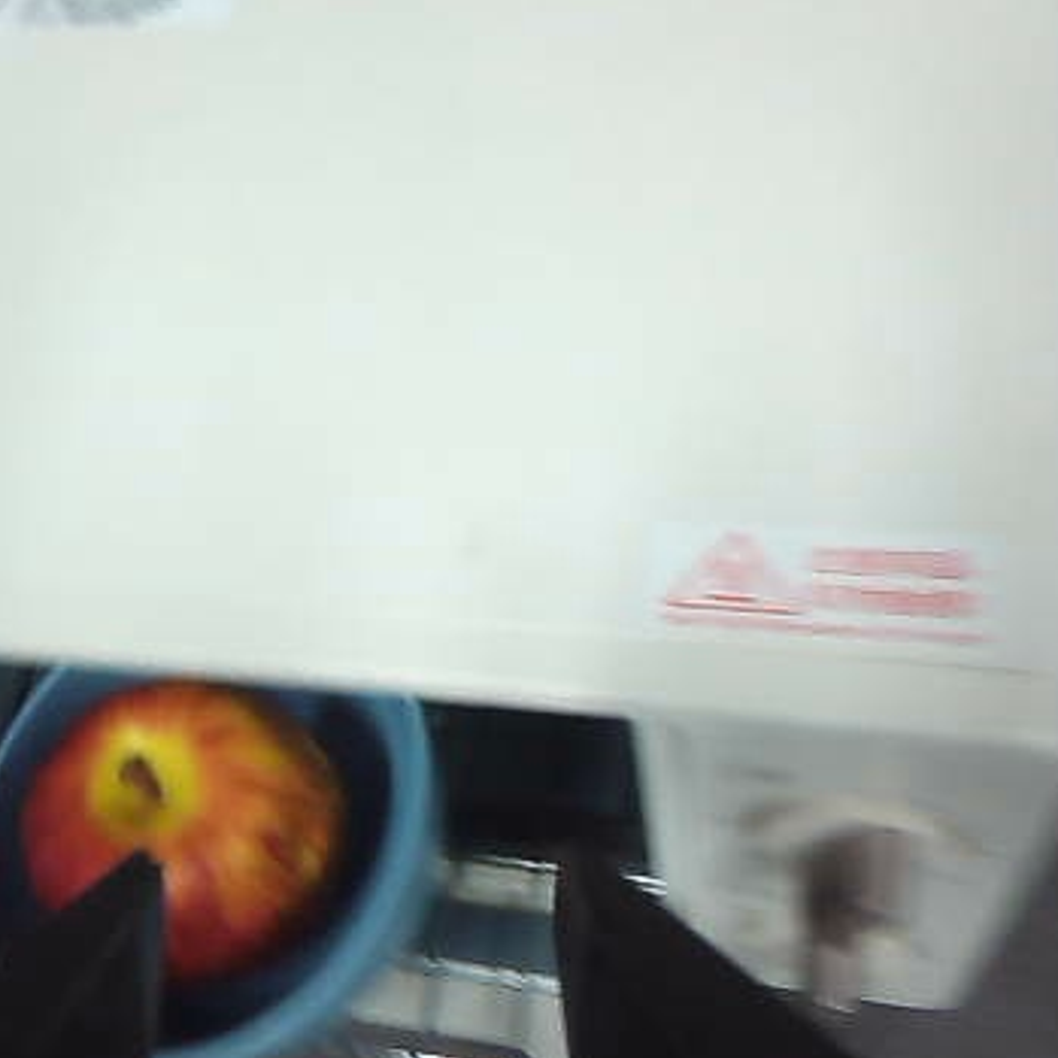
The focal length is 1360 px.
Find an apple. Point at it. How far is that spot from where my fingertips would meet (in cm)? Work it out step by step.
Where the fingertips would meet: pixel (362, 893), depth ≈ 12.3 cm
Apple: pixel (195, 774), depth ≈ 26.1 cm
Forward = object depth − fingertip depth = 26.1 − 12.3 = 13.8 cm
Right of the fingertips ≈ -3.1 cm
Down from the fingertips ≈ 1.0 cm
Straight-line distance = √(forward² + right² + down²) = √(13.8² + (-3.1)² + 1.0²) = 14.2 cm
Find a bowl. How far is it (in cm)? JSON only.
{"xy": [222, 1026], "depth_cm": 26.5}
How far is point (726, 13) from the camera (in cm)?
28.4
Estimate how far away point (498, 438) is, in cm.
25.0
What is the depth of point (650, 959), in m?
0.098
